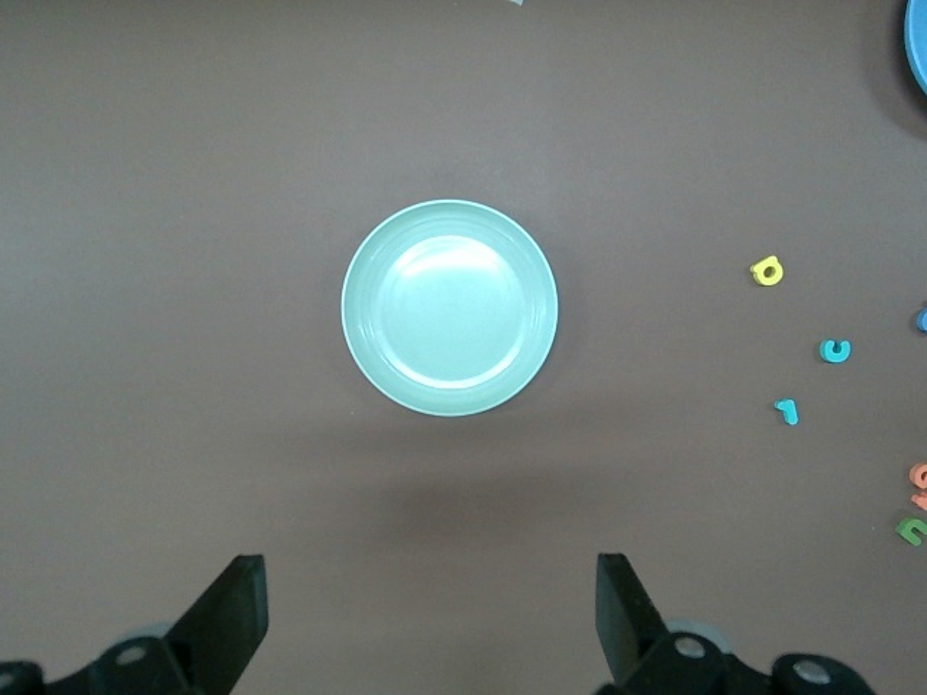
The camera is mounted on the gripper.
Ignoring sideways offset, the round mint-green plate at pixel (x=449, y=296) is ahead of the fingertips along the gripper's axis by 373 millimetres.
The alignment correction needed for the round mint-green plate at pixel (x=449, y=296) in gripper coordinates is 8 millimetres left and 84 millimetres up.
